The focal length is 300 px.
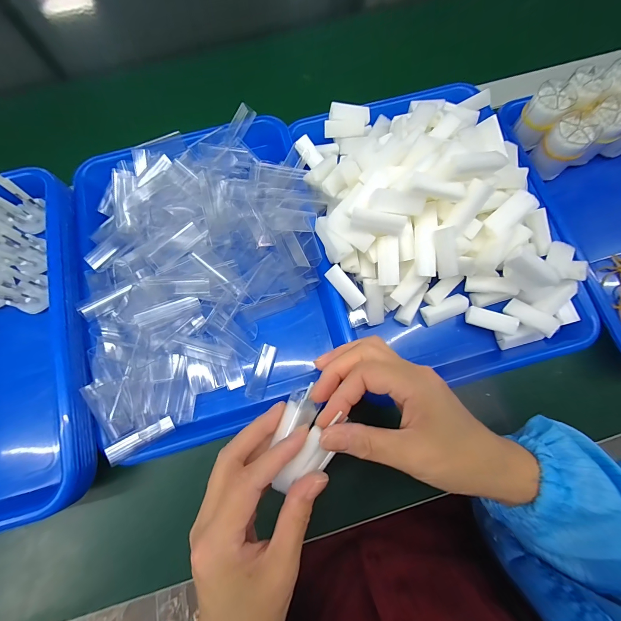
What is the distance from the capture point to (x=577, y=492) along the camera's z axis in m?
0.19

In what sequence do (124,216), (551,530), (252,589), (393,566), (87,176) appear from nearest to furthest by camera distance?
(252,589)
(551,530)
(393,566)
(124,216)
(87,176)

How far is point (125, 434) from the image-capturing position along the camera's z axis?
0.28 meters

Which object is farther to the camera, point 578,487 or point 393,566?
point 393,566

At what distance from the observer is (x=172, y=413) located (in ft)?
0.93

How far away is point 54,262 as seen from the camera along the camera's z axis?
28.7 cm

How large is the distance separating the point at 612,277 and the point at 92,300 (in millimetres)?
554

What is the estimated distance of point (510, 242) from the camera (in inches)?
11.02

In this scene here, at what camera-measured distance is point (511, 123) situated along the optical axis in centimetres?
34.1

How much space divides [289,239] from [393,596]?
312 mm

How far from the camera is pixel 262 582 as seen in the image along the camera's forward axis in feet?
0.58

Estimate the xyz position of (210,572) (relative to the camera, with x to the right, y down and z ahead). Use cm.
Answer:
(-5.6, 14.7, 16.7)

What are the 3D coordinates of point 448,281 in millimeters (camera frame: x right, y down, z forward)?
(143, -29, 307)

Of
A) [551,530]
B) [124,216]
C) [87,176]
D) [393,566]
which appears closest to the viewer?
[551,530]

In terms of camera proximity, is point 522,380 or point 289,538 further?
point 522,380

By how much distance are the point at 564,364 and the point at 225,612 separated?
35.9cm

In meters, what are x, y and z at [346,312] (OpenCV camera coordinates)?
(0.036, 0.002, 0.293)

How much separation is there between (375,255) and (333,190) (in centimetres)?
8.2

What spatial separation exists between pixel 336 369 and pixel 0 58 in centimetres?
250.0

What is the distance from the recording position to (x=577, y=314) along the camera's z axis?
29.7 cm

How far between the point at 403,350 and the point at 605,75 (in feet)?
1.16

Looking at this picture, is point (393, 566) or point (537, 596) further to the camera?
point (393, 566)

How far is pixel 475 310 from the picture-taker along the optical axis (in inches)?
11.80
